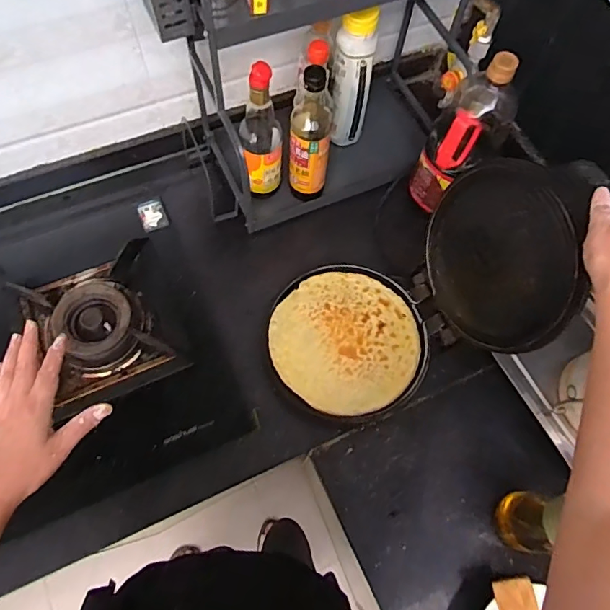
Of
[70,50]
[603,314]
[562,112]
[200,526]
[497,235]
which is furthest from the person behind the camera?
[200,526]

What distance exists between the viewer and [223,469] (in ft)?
2.300

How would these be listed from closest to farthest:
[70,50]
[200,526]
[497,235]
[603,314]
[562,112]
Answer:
1. [603,314]
2. [497,235]
3. [70,50]
4. [562,112]
5. [200,526]

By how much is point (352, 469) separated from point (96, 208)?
2.220ft

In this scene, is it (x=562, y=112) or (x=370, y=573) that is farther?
(x=562, y=112)

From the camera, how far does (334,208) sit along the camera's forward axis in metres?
0.861

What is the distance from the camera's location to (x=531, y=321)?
58.6 centimetres

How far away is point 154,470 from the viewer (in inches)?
27.10

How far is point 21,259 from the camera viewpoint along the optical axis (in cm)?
91.5

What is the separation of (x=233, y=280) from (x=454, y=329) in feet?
1.195

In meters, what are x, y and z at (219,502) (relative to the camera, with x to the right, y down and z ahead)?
(-0.240, 0.556, 1.328)

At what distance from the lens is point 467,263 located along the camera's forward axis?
652mm

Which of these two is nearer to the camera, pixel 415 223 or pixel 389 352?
pixel 389 352

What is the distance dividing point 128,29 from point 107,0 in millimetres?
47

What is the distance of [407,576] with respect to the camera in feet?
2.108

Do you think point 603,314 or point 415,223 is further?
point 415,223

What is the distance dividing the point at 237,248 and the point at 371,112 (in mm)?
411

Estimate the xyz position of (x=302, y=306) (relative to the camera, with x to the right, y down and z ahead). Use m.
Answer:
(-0.004, 0.002, 0.738)

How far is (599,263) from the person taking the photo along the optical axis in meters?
0.444

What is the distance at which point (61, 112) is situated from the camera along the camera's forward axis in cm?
74.5

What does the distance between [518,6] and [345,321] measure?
58.0 cm

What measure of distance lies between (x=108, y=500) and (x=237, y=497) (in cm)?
73.2

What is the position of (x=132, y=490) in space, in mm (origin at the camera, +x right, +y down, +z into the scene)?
(-247, 266, 677)
